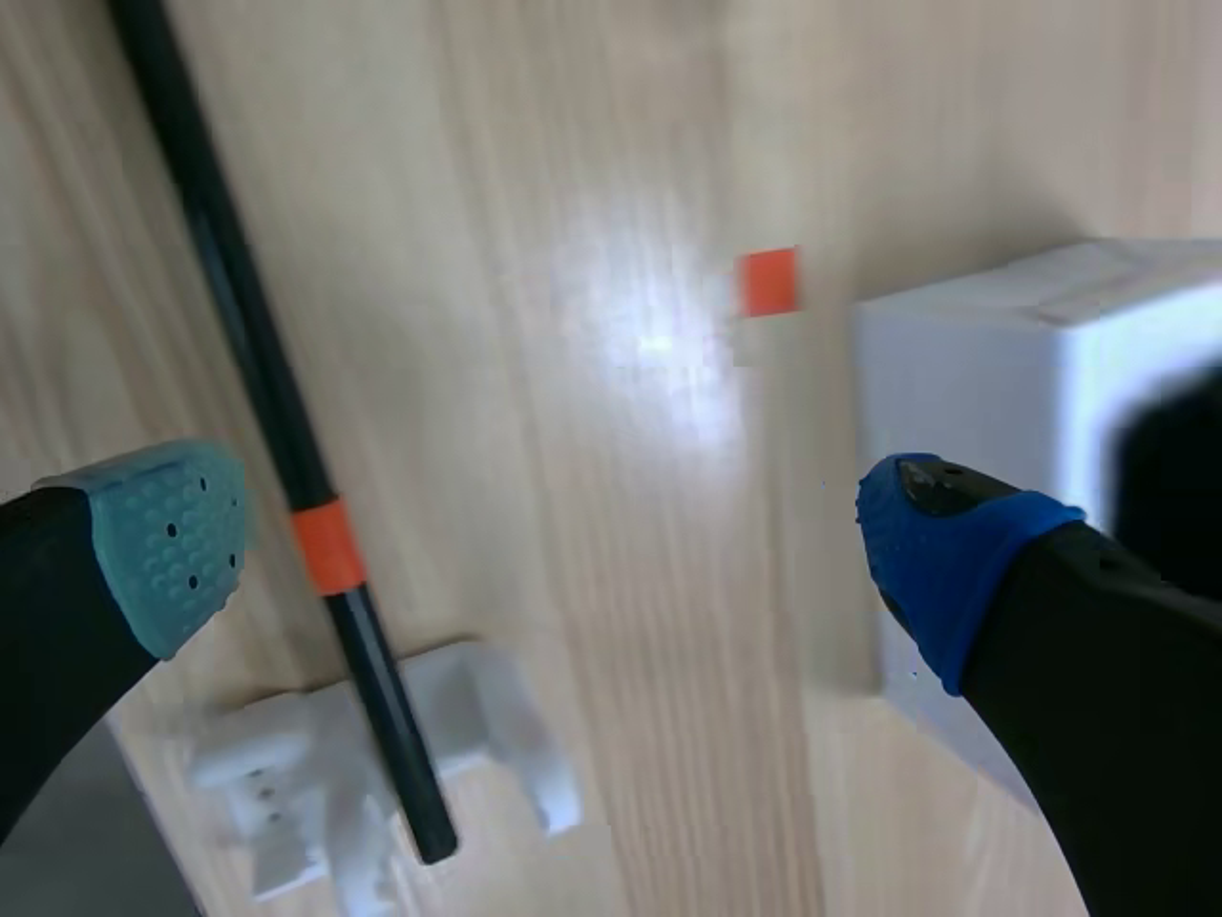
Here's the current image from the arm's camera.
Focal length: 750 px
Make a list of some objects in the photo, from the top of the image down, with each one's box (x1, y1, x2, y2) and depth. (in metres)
black rod: [107, 0, 458, 864], 0.146 m
white box: [855, 241, 1222, 802], 0.181 m
orange tape square: [741, 248, 798, 317], 0.226 m
white plastic holder: [189, 642, 582, 917], 0.182 m

